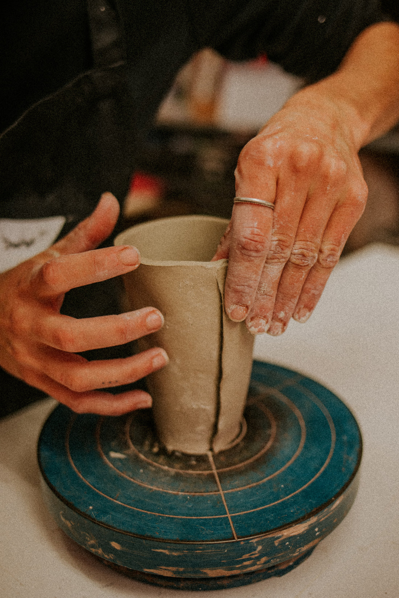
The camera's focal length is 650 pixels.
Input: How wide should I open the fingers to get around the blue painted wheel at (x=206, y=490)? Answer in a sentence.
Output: Edge to edge, the blue painted wheel at (x=206, y=490) spans 16.3 cm.
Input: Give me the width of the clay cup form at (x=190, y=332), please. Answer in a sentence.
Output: The width of the clay cup form at (x=190, y=332) is 6.1 cm.
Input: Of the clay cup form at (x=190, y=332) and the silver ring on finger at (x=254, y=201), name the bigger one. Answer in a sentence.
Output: Of the clay cup form at (x=190, y=332) and the silver ring on finger at (x=254, y=201), the object with the longer maximum extent is the clay cup form.
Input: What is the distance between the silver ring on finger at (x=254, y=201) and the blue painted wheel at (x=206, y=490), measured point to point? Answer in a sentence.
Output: Taking depth into account, the silver ring on finger at (x=254, y=201) and the blue painted wheel at (x=206, y=490) are 15.2 cm apart.
